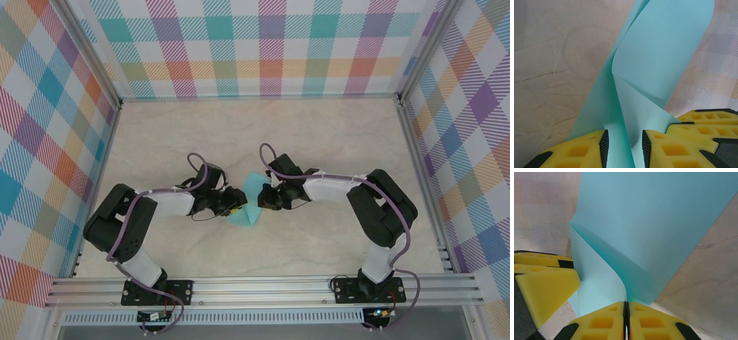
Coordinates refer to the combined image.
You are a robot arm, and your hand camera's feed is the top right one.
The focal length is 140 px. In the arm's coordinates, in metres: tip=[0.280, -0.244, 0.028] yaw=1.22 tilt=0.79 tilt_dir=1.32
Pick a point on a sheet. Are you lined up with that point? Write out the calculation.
Sheet: at (664, 52)
Going straight down, the gripper lands at: (614, 129)
Error right in the image ≈ 0.056 m
Error up in the image ≈ 0.049 m
Image right, in the arm's axes = (cos(yaw), sin(yaw)) = (cos(1.22), sin(1.22)) = (0.344, 0.939)
Image up, in the arm's axes = (-sin(yaw), cos(yaw)) = (-0.939, 0.344)
Move = error right * image right + error up * image up = 0.056 * (0.344, 0.939) + 0.049 * (-0.939, 0.344) = (-0.027, 0.069) m
New position = tip + move = (0.280, -0.244) + (-0.027, 0.069) = (0.253, -0.175) m
Distance to move = sqrt((-0.027)^2 + 0.069^2) = 0.074 m
Lined up (within 0.02 m)? 0.074 >= 0.02, so no
